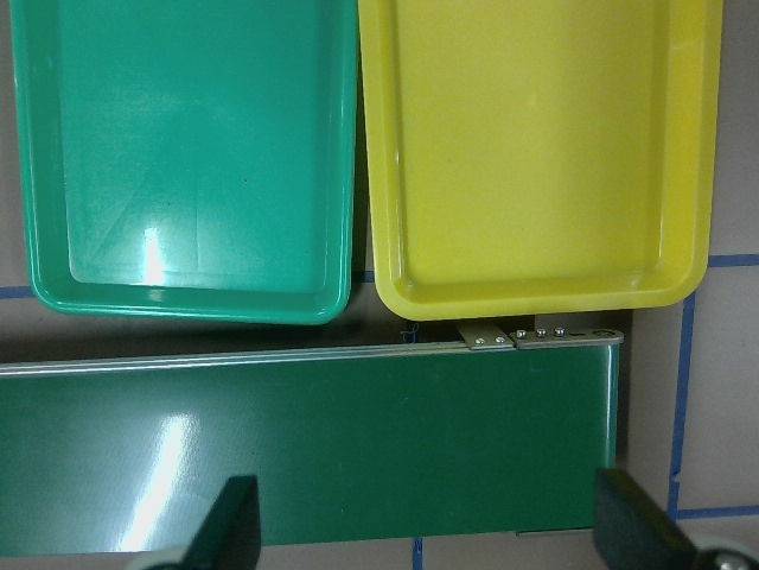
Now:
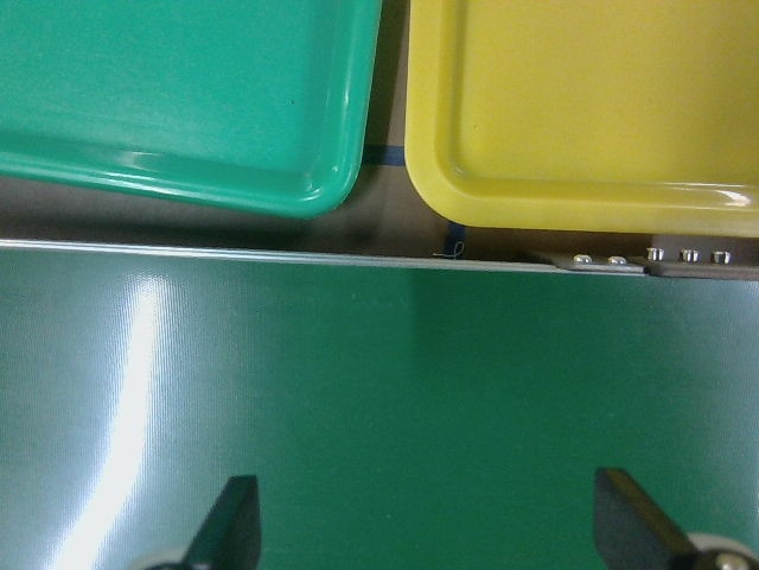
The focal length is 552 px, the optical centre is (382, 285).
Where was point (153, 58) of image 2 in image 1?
[219, 234]
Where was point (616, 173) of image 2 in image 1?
[507, 276]
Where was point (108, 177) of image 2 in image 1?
[202, 312]
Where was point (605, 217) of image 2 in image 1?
[497, 310]
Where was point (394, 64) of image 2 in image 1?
[365, 223]
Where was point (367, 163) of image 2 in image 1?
[355, 282]
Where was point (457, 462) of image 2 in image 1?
[419, 462]
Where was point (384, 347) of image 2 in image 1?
[371, 402]
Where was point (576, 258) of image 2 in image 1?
[477, 341]
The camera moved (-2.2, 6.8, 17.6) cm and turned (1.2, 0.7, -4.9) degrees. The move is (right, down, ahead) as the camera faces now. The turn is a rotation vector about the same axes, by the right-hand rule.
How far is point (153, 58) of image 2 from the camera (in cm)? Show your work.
Match in image 1: (219, 234)
Lens distortion: small
Without the rotation = (219, 234) rotated by (-1.2, -0.7, 4.9) degrees = (216, 231)
Shift in y = 231 - 58 = 173 px
Pixels from centre = 231 - 285 = -54 px
Depth = (focal length * move down - pixels from centre * move ahead) / shift = (552 * 6.8 - (-54) * 17.6) / 173 = (3753.6 - (-950.4)) / 173 = 4704 / 173 = 27.2 cm
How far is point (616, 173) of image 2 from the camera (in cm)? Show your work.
Match in image 1: (507, 276)
Lens distortion: small
Without the rotation = (507, 276) rotated by (-1.2, -0.7, 4.9) degrees = (500, 298)
Shift in y = 298 - 173 = 125 px
Pixels from centre = 298 - 285 = 13 px
Depth = (focal length * move down - pixels from centre * move ahead) / shift = (552 * 6.8 - 13 * 17.6) / 125 = (3753.6 - 228.8) / 125 = 3524.8 / 125 = 28.2 cm
